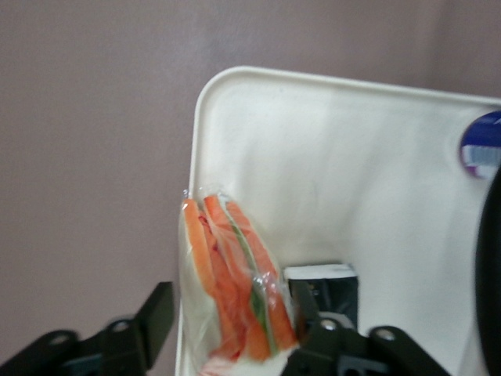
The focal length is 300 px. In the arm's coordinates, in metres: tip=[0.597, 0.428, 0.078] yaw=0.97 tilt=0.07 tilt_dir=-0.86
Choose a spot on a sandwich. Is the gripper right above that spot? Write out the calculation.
Sandwich: at (235, 290)
Spot straight below the gripper: (234, 292)
Error right in the image ~ 0.000 m
Error up in the image ~ 0.002 m
Image right, in the arm's axes = (cos(yaw), sin(yaw)) = (cos(0.97), sin(0.97)) = (0.565, 0.825)
Image up, in the arm's axes = (-sin(yaw), cos(yaw)) = (-0.825, 0.565)
Move = error right * image right + error up * image up = 0.000 * (0.565, 0.825) + 0.002 * (-0.825, 0.565) = (-0.002, 0.001) m
Target = tip + move = (0.597, 0.428) + (-0.002, 0.001) = (0.595, 0.429) m
Length of the move = sqrt((-0.002)**2 + 0.001**2) = 0.002 m
Lined up (within 0.02 m)? 0.002 < 0.02, so yes
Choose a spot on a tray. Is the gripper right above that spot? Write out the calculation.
Tray: at (351, 171)
Spot straight below the gripper: (234, 292)
Error right in the image ~ 0.083 m
Error up in the image ~ 0.049 m
Image right, in the arm's axes = (cos(yaw), sin(yaw)) = (cos(0.97), sin(0.97)) = (0.565, 0.825)
Image up, in the arm's axes = (-sin(yaw), cos(yaw)) = (-0.825, 0.565)
Move = error right * image right + error up * image up = 0.083 * (0.565, 0.825) + 0.049 * (-0.825, 0.565) = (0.006, 0.096) m
Target = tip + move = (0.597, 0.428) + (0.006, 0.096) = (0.603, 0.524) m
Length of the move = sqrt(0.006**2 + 0.096**2) = 0.096 m
Lined up (within 0.02 m)? 0.096 >= 0.02, so no
